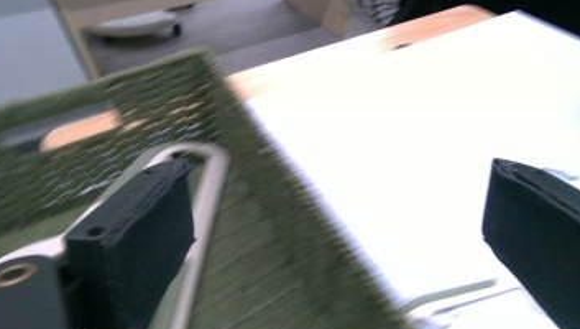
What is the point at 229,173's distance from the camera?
366 millimetres

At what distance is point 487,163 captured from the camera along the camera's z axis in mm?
382

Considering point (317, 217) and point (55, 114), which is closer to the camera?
point (317, 217)

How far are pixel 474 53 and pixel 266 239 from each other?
1.469 feet

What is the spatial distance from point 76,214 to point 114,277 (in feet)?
1.05

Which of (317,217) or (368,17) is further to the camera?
(368,17)

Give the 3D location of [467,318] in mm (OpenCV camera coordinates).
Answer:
(136, 118, 269)

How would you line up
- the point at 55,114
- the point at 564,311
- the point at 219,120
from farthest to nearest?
the point at 219,120 > the point at 55,114 > the point at 564,311

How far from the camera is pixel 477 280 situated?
29.0cm

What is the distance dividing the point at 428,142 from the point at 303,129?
145mm

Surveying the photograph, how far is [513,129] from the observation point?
0.42 metres

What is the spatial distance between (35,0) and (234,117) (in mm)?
1168

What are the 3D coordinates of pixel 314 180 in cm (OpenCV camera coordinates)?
(2.6, 1.6, 36.9)

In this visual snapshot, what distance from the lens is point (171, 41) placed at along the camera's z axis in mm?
1770

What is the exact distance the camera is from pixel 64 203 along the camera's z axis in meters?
0.34

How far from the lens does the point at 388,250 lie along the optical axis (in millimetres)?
311

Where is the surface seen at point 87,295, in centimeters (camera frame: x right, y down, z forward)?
(-3.6, 2.3, 6.4)

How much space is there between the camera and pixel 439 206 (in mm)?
343

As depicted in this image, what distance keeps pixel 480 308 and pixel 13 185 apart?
395mm

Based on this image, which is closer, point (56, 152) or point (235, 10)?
point (56, 152)

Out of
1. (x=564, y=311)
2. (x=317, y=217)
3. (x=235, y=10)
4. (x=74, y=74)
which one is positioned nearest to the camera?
(x=564, y=311)

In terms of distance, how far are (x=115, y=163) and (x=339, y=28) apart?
1.65 meters

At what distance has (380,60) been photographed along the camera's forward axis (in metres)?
0.53
